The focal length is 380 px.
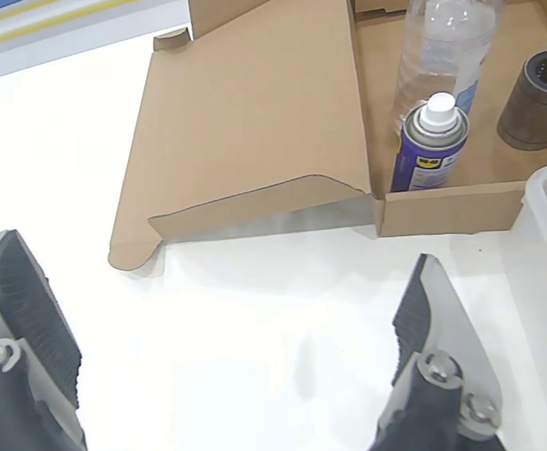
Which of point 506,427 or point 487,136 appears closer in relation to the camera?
point 506,427

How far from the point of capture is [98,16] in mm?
2160

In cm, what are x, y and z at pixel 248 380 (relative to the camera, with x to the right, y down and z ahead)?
(-2.0, 12.9, 31.6)

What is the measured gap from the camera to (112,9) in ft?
7.10

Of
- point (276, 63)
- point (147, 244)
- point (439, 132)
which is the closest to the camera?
point (439, 132)

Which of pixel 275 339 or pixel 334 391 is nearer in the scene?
pixel 334 391

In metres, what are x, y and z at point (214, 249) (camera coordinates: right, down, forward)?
(-0.058, 0.024, 0.377)

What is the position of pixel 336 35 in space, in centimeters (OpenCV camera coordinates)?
(6.3, -19.0, 39.4)

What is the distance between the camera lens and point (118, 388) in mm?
326

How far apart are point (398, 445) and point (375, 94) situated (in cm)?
41.1

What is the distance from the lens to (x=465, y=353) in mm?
98

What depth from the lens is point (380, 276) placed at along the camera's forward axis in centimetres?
34.1

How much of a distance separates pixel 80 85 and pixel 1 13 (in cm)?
265.1

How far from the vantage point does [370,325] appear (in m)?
0.32

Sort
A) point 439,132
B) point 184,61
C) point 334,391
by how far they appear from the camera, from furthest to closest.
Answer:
point 184,61 → point 334,391 → point 439,132

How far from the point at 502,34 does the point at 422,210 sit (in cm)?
26.8

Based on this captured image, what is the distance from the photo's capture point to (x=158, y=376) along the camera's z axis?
0.33 m

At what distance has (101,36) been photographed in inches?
80.51

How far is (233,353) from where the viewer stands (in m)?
0.33

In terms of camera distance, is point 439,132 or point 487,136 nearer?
point 439,132

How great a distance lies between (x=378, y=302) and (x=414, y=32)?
8.25 inches

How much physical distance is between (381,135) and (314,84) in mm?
88

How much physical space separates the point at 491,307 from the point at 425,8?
8.94 inches
